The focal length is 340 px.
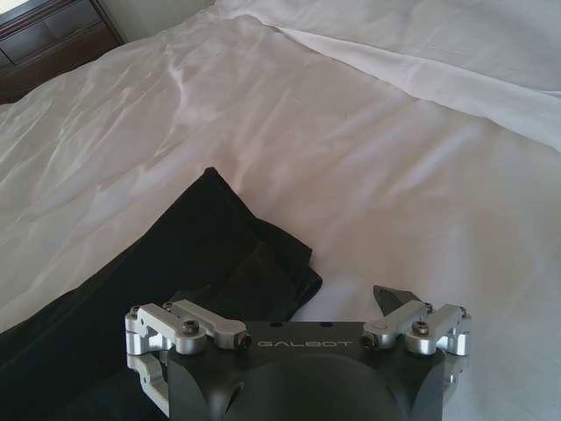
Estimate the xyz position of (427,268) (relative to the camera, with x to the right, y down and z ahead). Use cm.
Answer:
(9.5, 3.5, 21.6)

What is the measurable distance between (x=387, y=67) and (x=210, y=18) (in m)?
1.05

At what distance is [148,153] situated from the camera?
0.51m

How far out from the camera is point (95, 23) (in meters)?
2.49

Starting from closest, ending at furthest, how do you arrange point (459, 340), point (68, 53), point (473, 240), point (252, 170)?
point (459, 340) → point (473, 240) → point (252, 170) → point (68, 53)

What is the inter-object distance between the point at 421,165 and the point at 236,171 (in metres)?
0.19

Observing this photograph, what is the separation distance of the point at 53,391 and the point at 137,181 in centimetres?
25.8

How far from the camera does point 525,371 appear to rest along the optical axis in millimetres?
163

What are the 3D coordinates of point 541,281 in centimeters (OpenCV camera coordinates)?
(14.4, 3.7, 18.5)

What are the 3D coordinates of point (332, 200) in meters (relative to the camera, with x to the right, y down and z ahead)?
(0.047, -0.011, 0.292)

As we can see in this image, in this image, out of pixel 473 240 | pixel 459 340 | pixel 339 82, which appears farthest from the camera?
pixel 339 82

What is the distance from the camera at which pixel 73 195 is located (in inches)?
18.91

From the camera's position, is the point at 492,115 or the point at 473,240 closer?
the point at 473,240

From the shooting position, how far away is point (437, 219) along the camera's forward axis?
23.8cm

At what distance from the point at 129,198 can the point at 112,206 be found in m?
0.02

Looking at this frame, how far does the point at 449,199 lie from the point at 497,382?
0.404ft

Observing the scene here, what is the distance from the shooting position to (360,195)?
283 mm

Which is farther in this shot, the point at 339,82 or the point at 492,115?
the point at 339,82

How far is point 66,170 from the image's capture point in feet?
1.84

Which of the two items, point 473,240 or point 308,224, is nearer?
point 473,240

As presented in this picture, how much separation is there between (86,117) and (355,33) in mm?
600

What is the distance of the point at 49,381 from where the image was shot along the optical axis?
0.25 meters

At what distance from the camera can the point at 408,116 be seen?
1.062 ft
